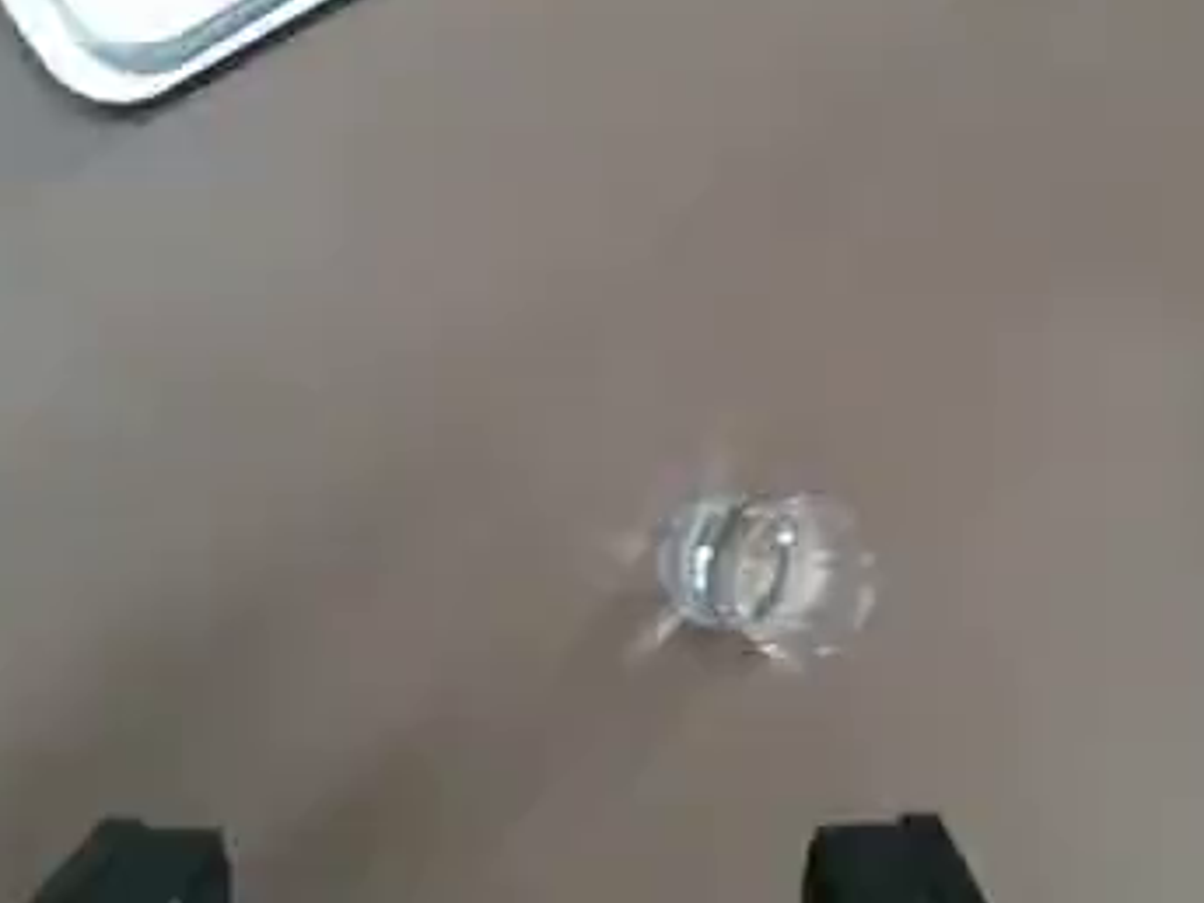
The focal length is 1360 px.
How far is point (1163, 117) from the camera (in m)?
0.565
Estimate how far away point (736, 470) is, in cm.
47.5
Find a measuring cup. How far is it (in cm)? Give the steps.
Pixel: (768, 575)
Edges: (764, 495), (764, 656)
Size in the image = 656 - 495 = 161 px
Actual size ≈ 5.7 cm
Distance from the camera = focal length · actual size / size in the image = 1360 · 5.7 / 161 = 48.1 cm
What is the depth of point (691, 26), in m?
0.463
